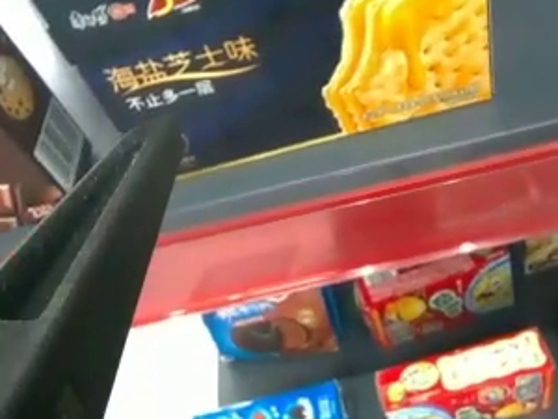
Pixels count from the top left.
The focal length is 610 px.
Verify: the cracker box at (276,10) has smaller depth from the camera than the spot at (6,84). yes
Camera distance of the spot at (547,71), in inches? ~9.7 inches
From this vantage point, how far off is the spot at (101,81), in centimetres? ~23.1 centimetres
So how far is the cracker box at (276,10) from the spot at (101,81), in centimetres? ~7.0 centimetres
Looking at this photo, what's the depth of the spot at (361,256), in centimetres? ~25.6 centimetres
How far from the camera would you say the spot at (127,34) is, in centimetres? ~21.5 centimetres
